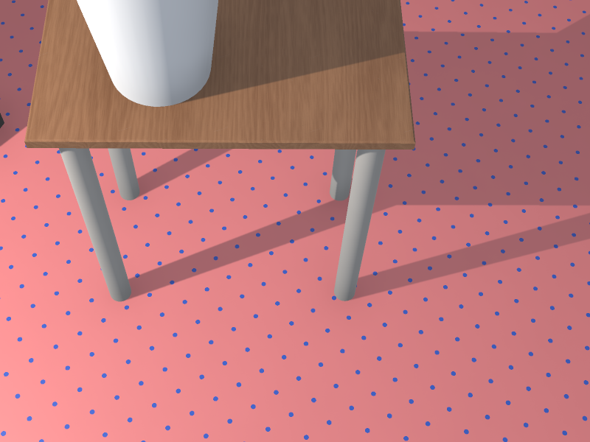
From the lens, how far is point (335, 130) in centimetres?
48.6

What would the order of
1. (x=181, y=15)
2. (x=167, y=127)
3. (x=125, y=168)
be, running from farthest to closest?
(x=125, y=168)
(x=167, y=127)
(x=181, y=15)

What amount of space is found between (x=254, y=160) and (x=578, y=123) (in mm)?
288

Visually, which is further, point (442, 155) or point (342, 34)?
point (442, 155)

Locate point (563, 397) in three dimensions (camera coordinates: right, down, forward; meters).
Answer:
(0.197, 0.130, 0.638)

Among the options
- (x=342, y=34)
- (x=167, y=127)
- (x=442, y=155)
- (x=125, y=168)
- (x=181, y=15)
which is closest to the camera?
(x=181, y=15)

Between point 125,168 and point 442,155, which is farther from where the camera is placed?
point 442,155

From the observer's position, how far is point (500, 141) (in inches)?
29.65

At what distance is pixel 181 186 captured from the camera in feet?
2.36

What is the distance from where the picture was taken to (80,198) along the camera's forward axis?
0.54 metres

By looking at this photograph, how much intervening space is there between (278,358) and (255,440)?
0.06 meters

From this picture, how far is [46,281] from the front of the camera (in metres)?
0.67

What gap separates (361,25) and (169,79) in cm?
13.0

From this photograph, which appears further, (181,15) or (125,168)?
(125,168)

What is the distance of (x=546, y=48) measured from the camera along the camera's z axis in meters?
0.81

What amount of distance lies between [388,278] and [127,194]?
0.22 metres

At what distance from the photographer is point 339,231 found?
702 millimetres

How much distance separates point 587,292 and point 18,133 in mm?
486

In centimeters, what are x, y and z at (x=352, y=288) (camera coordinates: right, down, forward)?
(4.3, 5.1, 65.4)

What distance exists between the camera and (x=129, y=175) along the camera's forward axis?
682mm

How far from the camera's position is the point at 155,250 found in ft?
2.26

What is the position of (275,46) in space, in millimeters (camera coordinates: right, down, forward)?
(-12, -103, 516)

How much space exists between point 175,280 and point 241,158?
12.5cm
